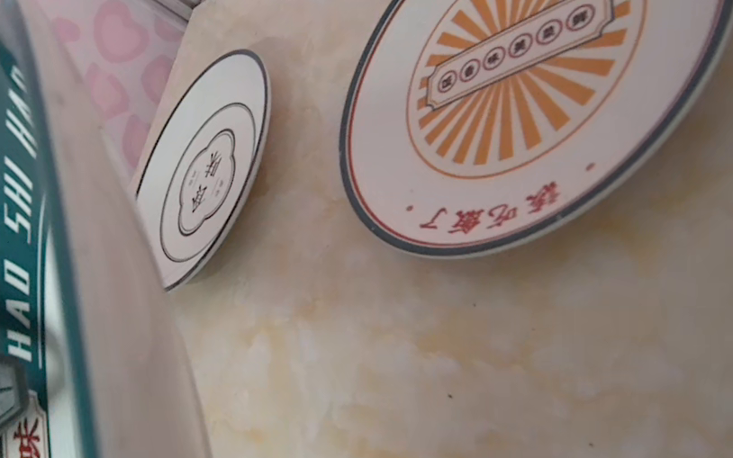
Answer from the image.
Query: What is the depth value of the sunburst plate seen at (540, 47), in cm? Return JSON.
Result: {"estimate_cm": 29.5}
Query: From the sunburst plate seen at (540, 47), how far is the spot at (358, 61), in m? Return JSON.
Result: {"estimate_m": 0.106}
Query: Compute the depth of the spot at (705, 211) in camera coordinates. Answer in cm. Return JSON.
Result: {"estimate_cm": 23.0}
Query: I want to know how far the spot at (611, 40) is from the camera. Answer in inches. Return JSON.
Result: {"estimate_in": 10.7}
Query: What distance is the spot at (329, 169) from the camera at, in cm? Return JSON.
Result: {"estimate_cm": 37.9}
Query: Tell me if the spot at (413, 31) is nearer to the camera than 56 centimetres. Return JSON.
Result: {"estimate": true}
